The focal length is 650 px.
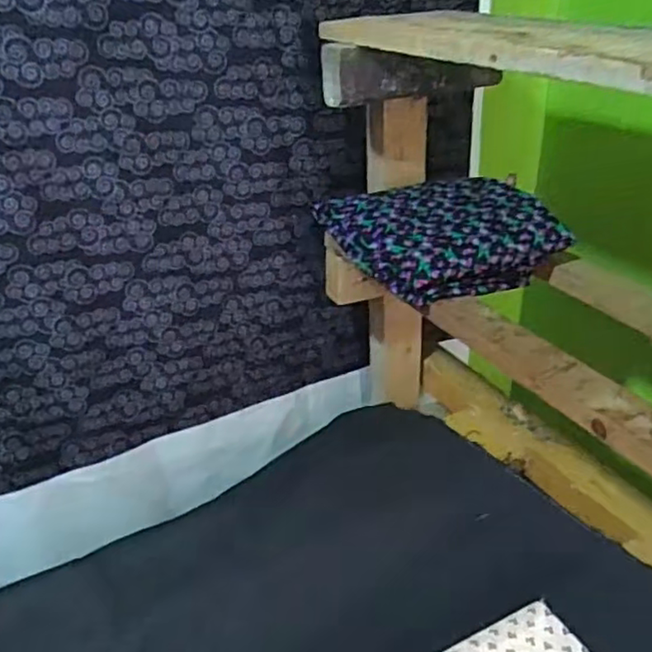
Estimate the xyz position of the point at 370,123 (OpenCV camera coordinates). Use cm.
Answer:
(4.9, -22.1, 70.9)

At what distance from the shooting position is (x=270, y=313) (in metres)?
0.812

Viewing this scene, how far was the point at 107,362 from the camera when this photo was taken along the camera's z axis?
2.394ft

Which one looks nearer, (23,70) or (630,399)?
(630,399)

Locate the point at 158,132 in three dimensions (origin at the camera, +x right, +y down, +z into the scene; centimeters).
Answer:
(-17.0, -19.7, 66.0)

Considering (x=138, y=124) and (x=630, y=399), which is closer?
(x=630, y=399)

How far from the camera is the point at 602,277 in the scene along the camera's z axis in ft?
2.004

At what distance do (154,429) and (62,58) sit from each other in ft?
1.399

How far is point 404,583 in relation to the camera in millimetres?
610

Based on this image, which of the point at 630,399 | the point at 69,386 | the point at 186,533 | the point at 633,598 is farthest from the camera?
the point at 69,386

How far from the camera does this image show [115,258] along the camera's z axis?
2.258ft

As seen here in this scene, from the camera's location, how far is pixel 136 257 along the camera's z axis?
2.293ft

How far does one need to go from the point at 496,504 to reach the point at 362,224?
308 mm

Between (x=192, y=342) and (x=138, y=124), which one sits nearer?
(x=138, y=124)

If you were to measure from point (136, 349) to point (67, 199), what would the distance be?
18.7 cm

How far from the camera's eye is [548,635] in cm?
50.6

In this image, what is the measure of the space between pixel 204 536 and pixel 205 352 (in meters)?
0.241

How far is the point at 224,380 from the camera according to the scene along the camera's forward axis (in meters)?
0.821

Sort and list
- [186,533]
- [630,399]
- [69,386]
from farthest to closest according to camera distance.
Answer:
[69,386] > [186,533] > [630,399]

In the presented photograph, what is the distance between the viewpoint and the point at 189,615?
56.3 centimetres

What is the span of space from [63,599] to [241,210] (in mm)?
431

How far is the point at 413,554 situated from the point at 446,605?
0.054 meters

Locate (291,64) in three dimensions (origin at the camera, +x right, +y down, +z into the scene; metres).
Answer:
(-0.037, -0.278, 0.692)
